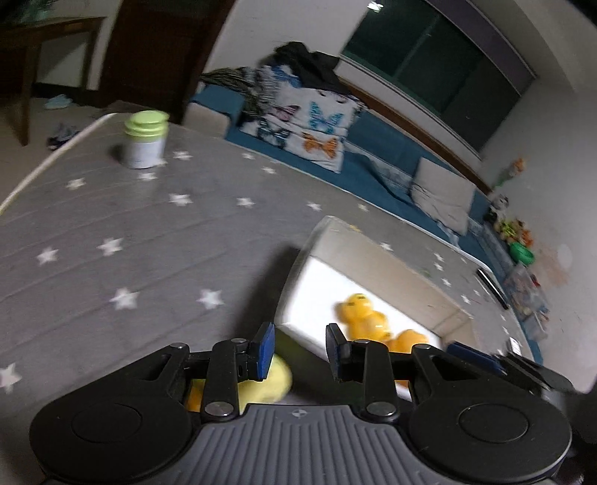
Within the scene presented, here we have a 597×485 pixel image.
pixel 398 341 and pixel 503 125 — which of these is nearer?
pixel 398 341

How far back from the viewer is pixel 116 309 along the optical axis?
211mm

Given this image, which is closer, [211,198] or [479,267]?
[211,198]

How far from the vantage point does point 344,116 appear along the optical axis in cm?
145.5

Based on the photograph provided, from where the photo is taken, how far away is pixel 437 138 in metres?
2.296

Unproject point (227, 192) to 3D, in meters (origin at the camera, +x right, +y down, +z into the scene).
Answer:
(-0.111, -0.106, 0.399)

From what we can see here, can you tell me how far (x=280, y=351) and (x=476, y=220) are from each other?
2.598 metres

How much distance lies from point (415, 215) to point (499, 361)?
67.34 inches

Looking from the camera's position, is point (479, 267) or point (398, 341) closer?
point (398, 341)

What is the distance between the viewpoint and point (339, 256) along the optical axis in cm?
37.6

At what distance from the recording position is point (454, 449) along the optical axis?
41 millimetres

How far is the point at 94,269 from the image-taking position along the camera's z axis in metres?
0.220

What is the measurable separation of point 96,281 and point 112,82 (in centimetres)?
227.1

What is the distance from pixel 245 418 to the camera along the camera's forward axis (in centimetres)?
5.7

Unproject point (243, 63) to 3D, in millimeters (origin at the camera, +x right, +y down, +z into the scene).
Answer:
(-386, -1333, 1479)

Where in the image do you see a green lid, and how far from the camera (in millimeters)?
(147, 121), 304 millimeters

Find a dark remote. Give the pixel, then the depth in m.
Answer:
(493, 287), 0.691 m

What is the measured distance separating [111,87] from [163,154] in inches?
80.61

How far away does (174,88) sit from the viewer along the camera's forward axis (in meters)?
1.624
